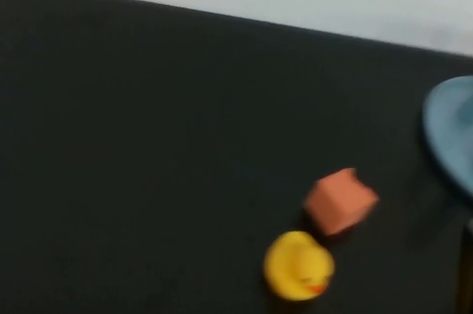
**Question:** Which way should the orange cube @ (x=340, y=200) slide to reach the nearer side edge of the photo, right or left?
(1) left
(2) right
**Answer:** (2) right

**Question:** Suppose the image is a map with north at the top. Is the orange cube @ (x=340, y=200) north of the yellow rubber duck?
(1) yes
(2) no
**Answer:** (1) yes

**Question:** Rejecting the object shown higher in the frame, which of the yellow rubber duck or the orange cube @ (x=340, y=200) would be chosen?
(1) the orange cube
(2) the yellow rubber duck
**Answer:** (2) the yellow rubber duck

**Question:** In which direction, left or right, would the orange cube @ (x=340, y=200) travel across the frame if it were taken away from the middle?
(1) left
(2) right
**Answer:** (2) right

